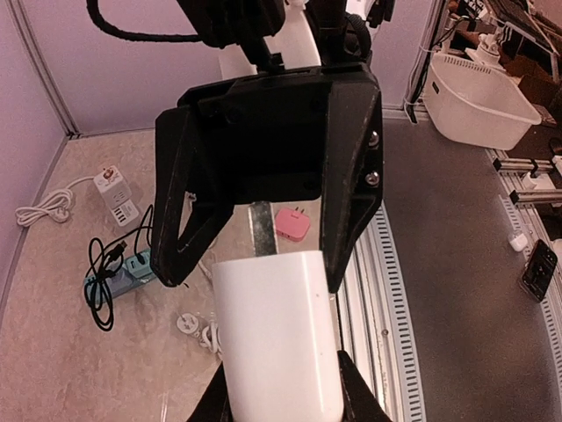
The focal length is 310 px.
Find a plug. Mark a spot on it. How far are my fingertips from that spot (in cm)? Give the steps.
Where the fingertips would meet: at (285, 365), depth ~ 9.4 cm
Plug: at (292, 224), depth ~ 59.0 cm
Forward = object depth - fingertip depth = 59.0 - 9.4 = 49.6 cm
Right of the fingertips ~ 1.9 cm
Down from the fingertips ~ -2.6 cm
Straight-line distance = sqrt(forward**2 + right**2 + down**2) = sqrt(49.6**2 + 1.9**2 + (-2.6)**2) = 49.7 cm
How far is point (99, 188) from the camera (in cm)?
53.7
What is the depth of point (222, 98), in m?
0.131
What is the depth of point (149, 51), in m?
0.652
